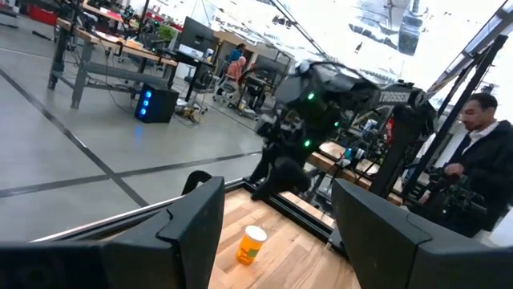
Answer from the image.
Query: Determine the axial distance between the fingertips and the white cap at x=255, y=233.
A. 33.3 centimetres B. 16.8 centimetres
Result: A
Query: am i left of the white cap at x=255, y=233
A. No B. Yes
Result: A
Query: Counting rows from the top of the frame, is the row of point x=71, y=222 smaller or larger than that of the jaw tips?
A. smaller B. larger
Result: B
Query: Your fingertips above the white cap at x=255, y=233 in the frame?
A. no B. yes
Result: B
